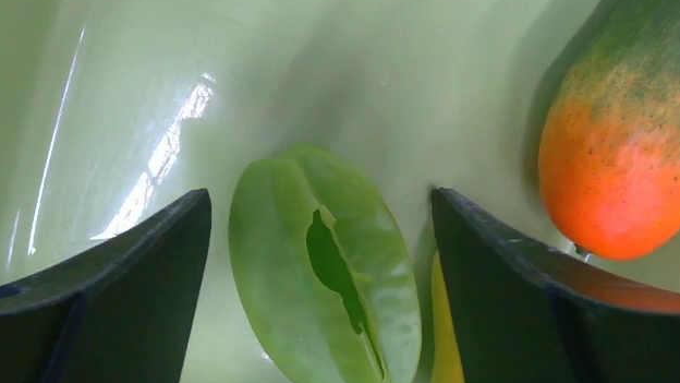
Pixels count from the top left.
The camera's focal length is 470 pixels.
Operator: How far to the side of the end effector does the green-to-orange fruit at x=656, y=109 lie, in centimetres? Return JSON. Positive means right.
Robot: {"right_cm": 10.6}
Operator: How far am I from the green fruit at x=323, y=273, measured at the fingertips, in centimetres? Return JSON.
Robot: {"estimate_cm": 2.4}
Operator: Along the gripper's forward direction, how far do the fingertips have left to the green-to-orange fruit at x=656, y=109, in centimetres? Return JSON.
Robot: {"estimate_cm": 2.1}
